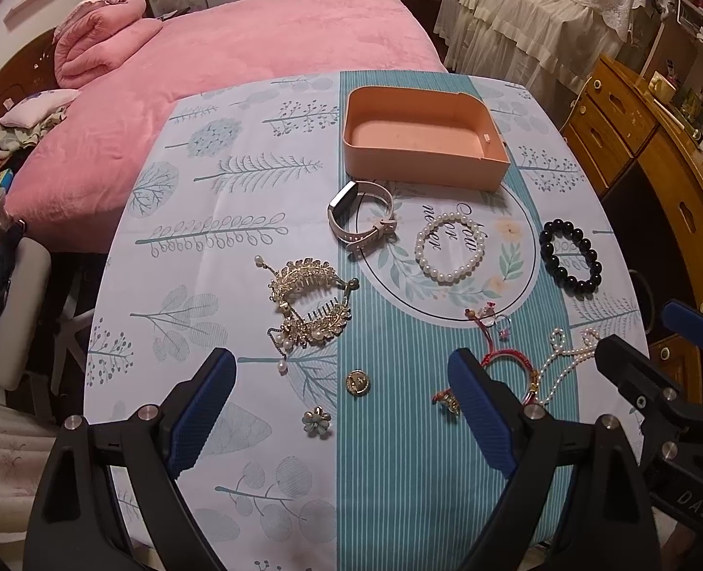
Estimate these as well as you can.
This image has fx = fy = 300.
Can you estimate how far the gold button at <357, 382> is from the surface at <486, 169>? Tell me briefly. Looks like 24.4 cm.
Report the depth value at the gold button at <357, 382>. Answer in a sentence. I'd say 23.0 cm.
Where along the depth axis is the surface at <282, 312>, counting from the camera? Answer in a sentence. The depth is 25.4 cm.
